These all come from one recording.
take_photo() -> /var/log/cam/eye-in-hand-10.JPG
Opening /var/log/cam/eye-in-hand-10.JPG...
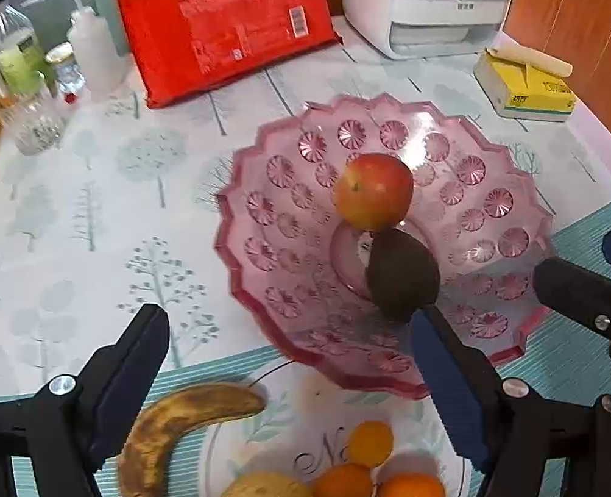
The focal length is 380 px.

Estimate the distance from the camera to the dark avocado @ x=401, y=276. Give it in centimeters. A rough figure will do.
26
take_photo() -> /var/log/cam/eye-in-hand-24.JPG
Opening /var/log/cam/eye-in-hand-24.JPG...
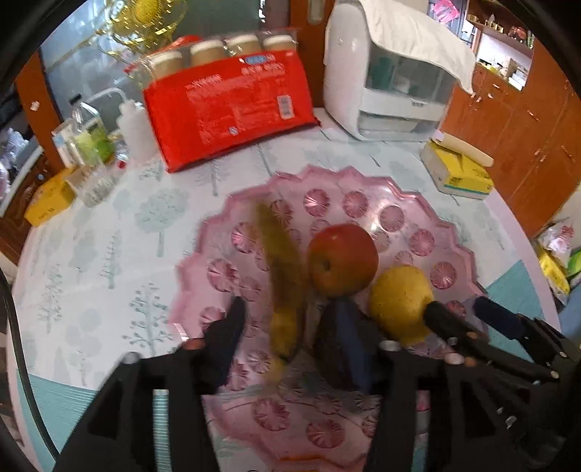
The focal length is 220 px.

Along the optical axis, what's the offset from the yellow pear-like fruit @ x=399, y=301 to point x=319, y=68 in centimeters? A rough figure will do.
23
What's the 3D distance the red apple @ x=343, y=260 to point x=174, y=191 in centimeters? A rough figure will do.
27
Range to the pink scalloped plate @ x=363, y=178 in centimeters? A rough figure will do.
23
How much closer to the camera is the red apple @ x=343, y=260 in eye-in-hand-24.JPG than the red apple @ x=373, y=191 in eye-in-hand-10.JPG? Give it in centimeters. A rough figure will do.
12
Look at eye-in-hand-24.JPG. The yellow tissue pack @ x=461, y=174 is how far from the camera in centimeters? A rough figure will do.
28
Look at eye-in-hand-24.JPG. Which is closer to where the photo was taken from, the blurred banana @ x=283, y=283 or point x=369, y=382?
point x=369, y=382
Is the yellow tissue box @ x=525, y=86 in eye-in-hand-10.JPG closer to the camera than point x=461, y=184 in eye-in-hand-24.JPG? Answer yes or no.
No
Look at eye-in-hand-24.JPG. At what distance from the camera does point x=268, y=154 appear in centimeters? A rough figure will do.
35
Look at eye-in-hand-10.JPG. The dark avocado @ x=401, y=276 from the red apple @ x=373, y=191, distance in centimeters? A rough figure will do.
8
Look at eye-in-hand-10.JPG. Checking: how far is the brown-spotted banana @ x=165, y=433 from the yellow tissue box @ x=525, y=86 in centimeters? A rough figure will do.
55
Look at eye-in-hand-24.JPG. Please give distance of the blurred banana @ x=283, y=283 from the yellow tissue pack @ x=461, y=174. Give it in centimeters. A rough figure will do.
35
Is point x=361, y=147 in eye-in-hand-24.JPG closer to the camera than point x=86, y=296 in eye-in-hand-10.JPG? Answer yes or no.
No
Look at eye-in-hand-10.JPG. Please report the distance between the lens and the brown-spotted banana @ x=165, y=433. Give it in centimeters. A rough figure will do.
22
